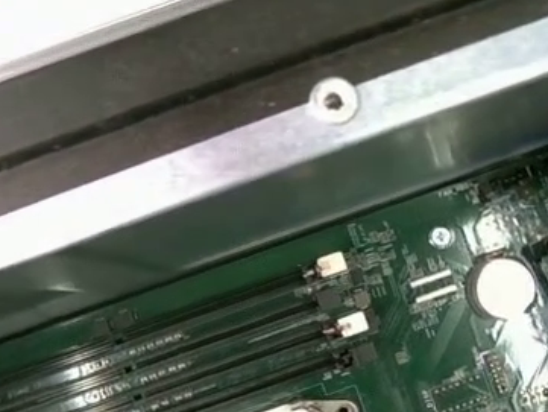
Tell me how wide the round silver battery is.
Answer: The round silver battery measures 24 mm across.
